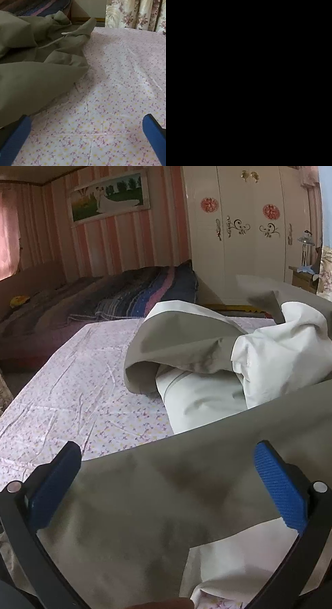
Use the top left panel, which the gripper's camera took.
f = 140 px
So which is further, the table @ (129,85) or the surface at (33,89)?

The table @ (129,85)

I need to know: is the jacket @ (2,66) over 50 centimetres from the camera? Write 1 for yes and 0 for no.

0

Is the camera more than 50 centimetres away from the surface at (74,109)? Write 1 for yes and 0 for no.

0

Can you estimate how far the table @ (129,85) is from the jacket @ (2,66) in cm? No need to be exact. Write numbers in words.

Twenty-six centimetres

For this image, determine the depth of the surface at (153,151). In cm, please. No need to be exact. Write numbers in words.

Eighteen centimetres

